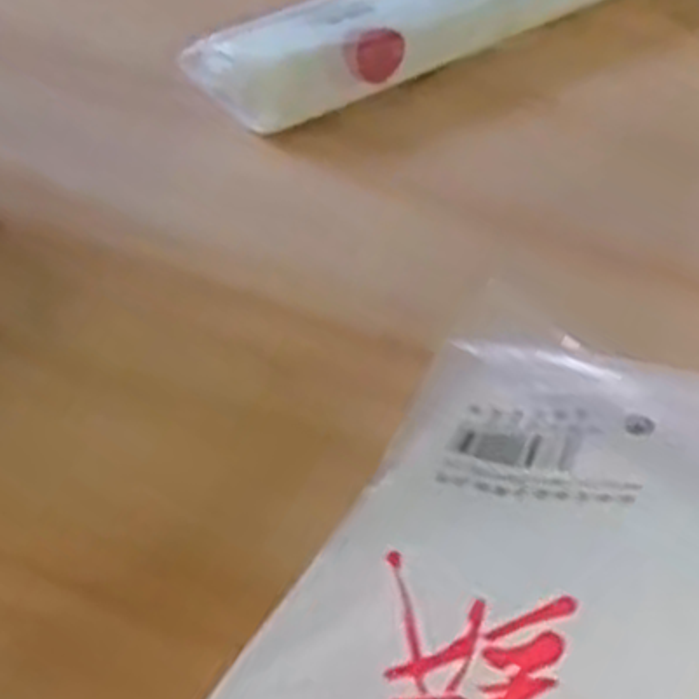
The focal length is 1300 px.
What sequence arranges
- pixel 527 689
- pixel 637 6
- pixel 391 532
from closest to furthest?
pixel 527 689 → pixel 391 532 → pixel 637 6

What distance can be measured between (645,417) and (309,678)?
218mm

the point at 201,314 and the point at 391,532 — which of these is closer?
the point at 391,532

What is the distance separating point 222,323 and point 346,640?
0.24 meters

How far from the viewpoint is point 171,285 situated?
72.5 centimetres

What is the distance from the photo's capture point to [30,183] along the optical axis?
2.485ft

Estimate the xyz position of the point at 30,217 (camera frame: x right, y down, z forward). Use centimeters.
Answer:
(-18.5, -7.7, 74.5)

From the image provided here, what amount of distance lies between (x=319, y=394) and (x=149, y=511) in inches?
4.25

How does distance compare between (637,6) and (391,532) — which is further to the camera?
(637,6)

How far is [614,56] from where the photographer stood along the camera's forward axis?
0.95 meters

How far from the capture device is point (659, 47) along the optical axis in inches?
38.19

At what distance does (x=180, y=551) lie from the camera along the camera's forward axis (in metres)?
0.60

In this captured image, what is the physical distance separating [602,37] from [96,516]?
55.2 centimetres

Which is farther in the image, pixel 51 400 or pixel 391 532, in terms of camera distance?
pixel 51 400

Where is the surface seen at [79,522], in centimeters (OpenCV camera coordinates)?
(-13.1, 8.4, 62.4)

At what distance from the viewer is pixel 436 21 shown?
895mm

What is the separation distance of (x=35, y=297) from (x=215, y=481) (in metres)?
0.16

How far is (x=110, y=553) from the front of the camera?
0.61 meters

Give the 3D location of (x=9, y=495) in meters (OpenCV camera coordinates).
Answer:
(-0.168, 0.072, 0.633)

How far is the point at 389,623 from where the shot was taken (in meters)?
0.52

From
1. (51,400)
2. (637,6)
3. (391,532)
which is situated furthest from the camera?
(637,6)

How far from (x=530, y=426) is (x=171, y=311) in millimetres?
208

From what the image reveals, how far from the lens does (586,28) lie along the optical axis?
3.168ft
